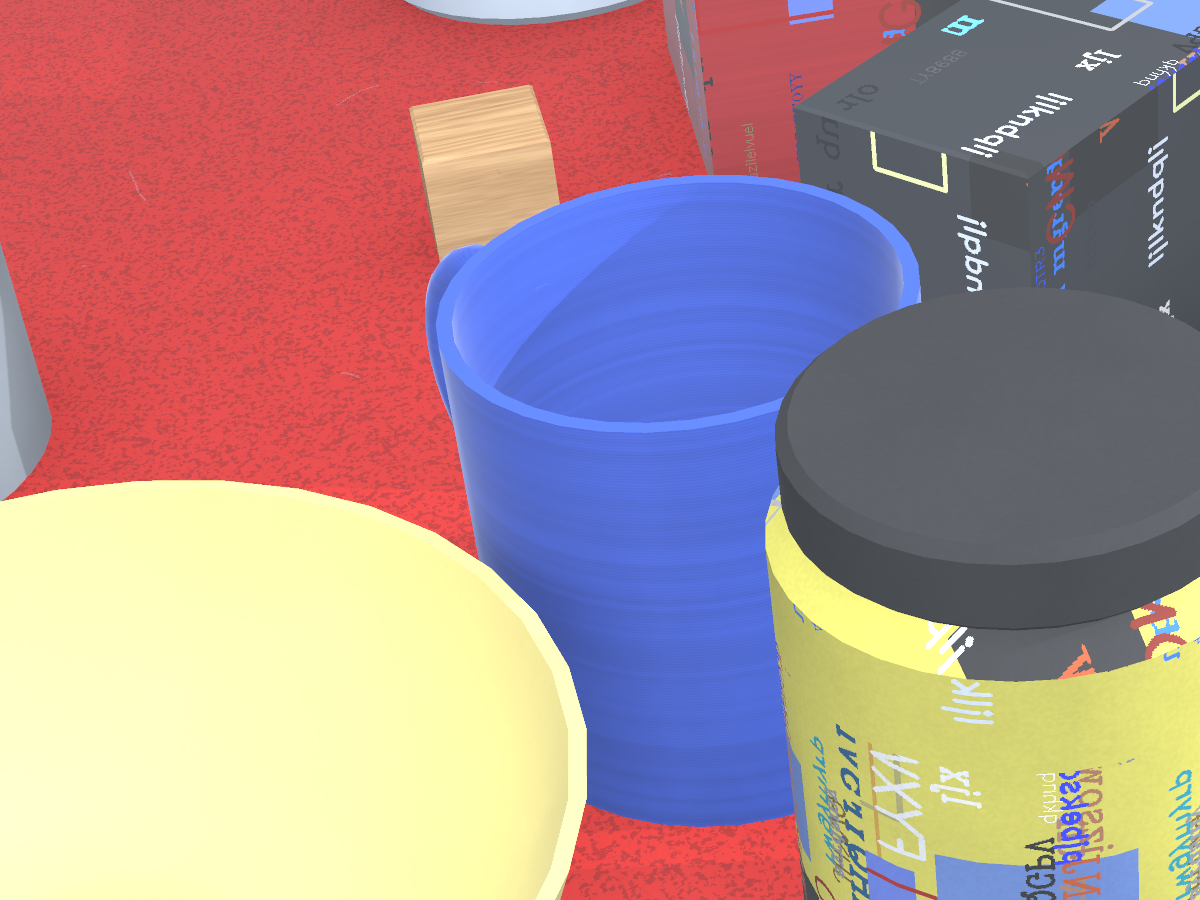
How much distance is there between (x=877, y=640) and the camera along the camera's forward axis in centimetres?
36.5

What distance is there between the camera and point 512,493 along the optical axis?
46.5 centimetres

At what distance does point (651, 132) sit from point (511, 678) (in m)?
0.296

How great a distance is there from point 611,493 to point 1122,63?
18.4 centimetres

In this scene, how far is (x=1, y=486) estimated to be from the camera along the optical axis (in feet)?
2.012

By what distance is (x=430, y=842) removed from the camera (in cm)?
47.2

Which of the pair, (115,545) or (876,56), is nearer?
(115,545)

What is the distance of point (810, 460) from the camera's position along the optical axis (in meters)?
0.372

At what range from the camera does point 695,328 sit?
0.530m

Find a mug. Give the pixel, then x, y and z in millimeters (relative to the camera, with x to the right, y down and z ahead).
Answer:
(654, 498), at (9, 8, 449)

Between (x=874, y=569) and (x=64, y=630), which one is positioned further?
(x=64, y=630)

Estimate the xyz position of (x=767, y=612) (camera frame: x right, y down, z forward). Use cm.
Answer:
(3.0, 2.9, 46.4)

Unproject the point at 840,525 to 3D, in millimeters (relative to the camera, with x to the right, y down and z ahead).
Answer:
(34, 11, 361)

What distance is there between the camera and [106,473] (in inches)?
24.36

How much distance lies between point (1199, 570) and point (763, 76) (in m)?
0.331

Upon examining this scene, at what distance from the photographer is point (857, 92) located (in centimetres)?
56.8

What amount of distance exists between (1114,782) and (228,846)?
195mm
